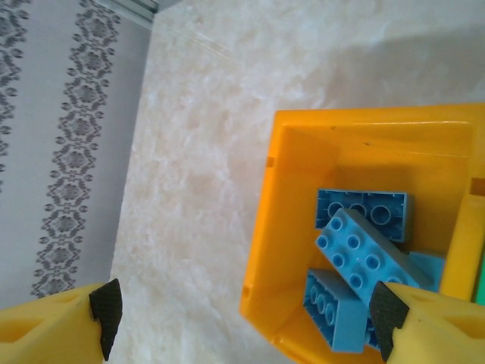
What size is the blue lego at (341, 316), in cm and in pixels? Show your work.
True size ~ 6.4 cm
Edges: (312, 269), (362, 349)
Size in pixels = sqrt((362 - 312)**2 + (349 - 269)**2) = 94 px
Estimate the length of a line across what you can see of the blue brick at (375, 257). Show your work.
True size ~ 3.6 cm
Edges: (348, 285), (391, 242)
Size in pixels = sqrt((391 - 348)**2 + (285 - 242)**2) = 61 px
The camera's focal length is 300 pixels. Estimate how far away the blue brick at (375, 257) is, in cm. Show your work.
Depth = focal length * true size / size in pixels = 300 * 3.6 / 61 = 17.7 cm
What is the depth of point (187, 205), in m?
0.394
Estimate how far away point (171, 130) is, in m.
0.443
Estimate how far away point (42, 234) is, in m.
0.517
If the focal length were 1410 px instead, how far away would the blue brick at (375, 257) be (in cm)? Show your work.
Depth = focal length * true size / size in pixels = 1410 * 3.6 / 61 = 83.2 cm
